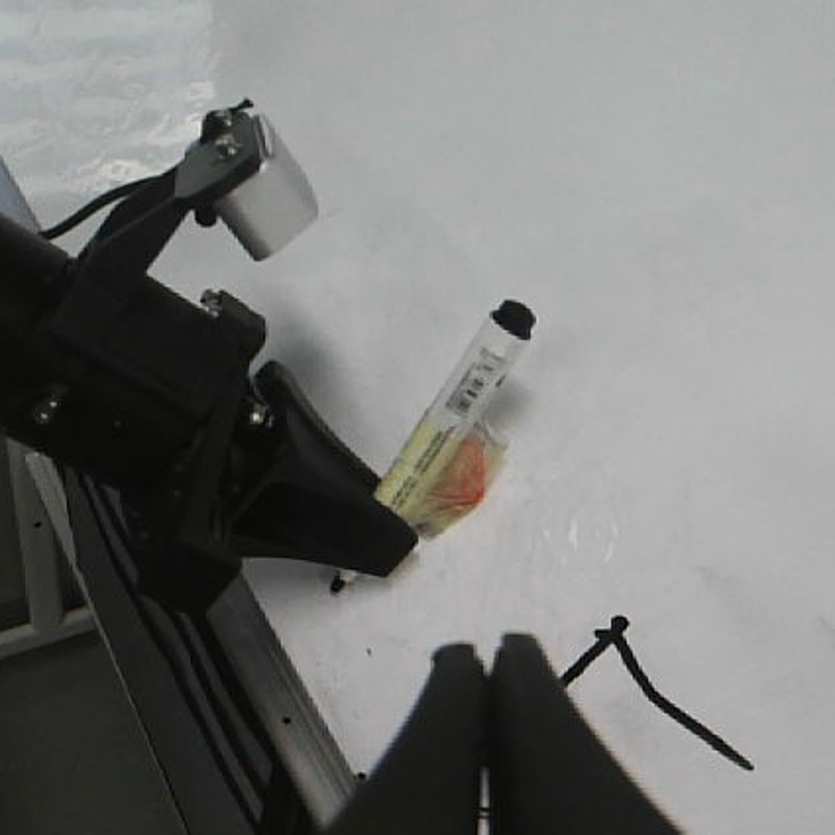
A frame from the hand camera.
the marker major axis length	86 millimetres
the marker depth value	340 millimetres
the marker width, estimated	17 millimetres
